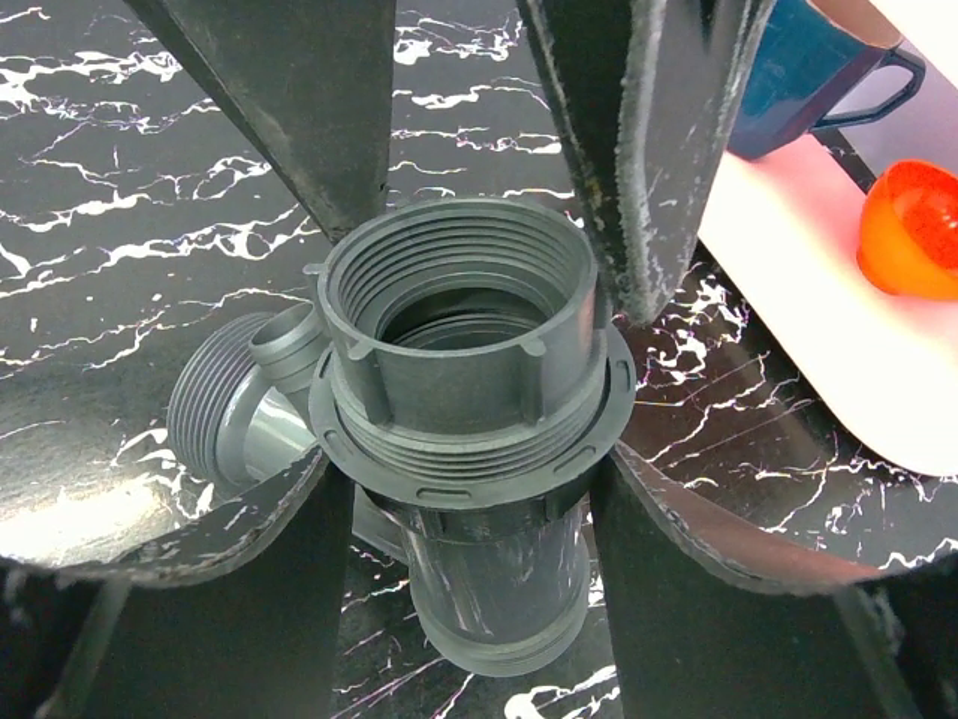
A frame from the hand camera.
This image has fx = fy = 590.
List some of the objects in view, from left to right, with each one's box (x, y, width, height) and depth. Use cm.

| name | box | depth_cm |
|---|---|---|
| white cutting board | [699, 136, 259, 339] | 43.4 |
| blue mug | [729, 0, 196, 160] | 36.7 |
| orange cup | [858, 160, 100, 141] | 42.0 |

